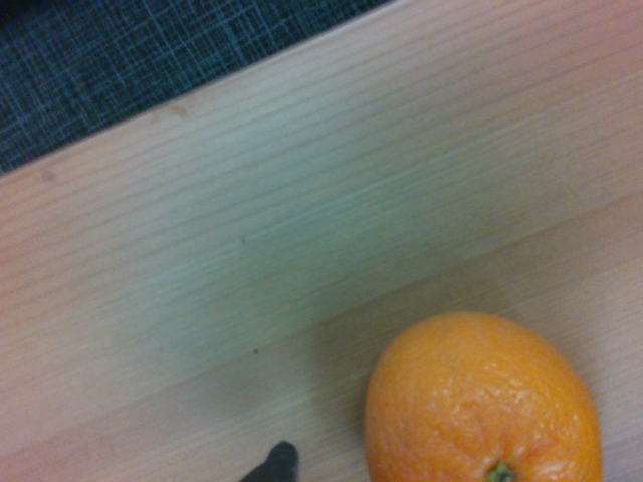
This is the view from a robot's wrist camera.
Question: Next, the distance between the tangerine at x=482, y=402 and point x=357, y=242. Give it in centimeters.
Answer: 5.4

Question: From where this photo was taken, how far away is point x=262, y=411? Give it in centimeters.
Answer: 15.6

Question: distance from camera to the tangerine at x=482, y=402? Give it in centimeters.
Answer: 11.0

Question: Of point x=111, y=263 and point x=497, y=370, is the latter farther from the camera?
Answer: No.

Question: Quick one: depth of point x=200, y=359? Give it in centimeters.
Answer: 15.4

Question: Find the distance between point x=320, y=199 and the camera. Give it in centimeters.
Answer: 15.0

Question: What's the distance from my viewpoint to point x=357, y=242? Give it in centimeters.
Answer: 15.1

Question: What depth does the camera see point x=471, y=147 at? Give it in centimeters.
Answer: 14.9

